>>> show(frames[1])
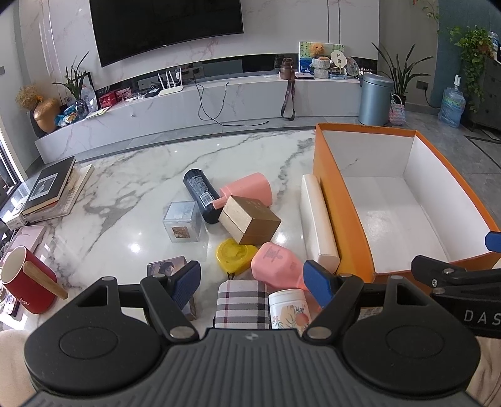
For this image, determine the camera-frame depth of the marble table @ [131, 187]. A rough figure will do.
0.5 metres

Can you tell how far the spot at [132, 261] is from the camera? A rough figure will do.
0.3 metres

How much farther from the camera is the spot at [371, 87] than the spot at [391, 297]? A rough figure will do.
1.3 metres

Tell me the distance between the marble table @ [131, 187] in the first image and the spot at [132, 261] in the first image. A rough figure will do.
0.2 metres

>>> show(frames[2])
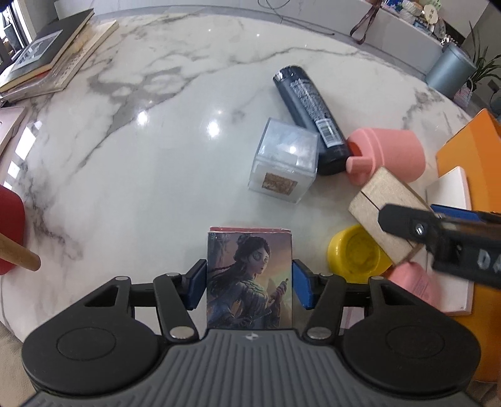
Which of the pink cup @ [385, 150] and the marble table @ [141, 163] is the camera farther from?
the marble table

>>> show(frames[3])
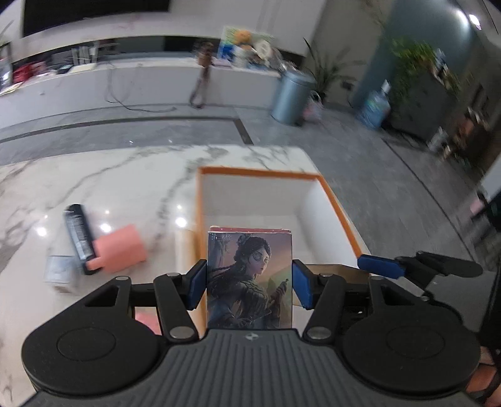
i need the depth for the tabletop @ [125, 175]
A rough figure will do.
0.4 metres

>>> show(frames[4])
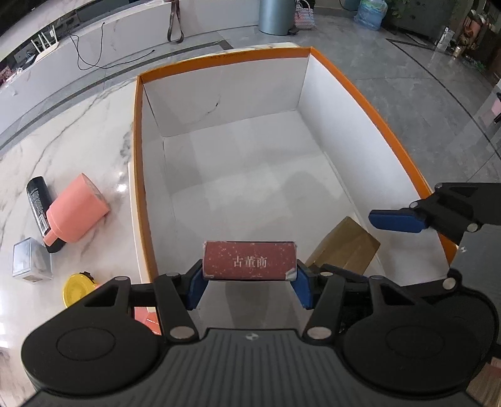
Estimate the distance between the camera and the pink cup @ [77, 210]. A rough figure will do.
0.2 metres

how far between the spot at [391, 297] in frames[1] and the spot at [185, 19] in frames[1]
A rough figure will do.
1.9 metres

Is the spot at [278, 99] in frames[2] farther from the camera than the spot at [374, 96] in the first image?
no

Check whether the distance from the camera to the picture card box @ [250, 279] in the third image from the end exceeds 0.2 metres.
no

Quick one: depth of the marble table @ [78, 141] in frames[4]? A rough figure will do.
0.3 metres

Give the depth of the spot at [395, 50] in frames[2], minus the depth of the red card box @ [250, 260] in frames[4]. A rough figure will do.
1.0 metres

